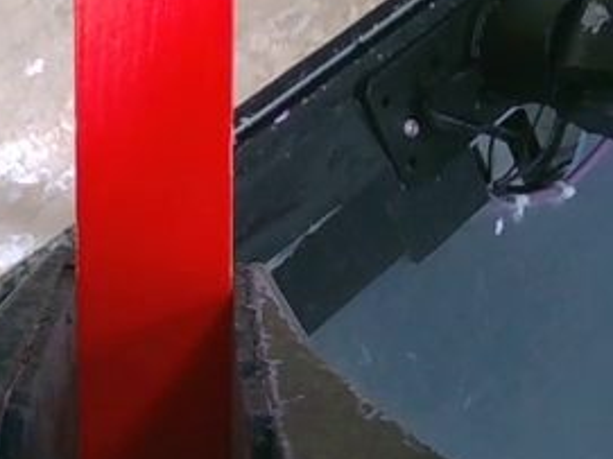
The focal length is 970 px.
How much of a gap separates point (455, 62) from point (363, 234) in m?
0.108

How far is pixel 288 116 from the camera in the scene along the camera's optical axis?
19.57 inches

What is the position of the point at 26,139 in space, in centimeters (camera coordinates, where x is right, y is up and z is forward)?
(-12.4, 4.0, 42.0)

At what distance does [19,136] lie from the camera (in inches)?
16.45

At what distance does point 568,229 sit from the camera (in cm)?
63.4

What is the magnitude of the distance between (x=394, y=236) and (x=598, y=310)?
0.187 metres

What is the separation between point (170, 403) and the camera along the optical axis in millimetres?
91

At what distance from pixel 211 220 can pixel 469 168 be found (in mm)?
469

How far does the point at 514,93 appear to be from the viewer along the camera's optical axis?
0.538 metres

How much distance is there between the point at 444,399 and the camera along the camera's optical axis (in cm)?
59.9

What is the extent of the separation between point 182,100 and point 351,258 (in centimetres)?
42.7

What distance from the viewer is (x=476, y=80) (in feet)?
1.796

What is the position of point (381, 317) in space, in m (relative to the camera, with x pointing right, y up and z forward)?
(0.040, -0.048, 0.559)

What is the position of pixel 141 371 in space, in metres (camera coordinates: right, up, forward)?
(-0.019, -0.016, 0.110)

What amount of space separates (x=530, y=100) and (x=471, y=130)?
36 millimetres

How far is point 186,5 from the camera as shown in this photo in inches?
4.42

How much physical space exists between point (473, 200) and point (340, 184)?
98 millimetres

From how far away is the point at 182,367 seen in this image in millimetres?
99
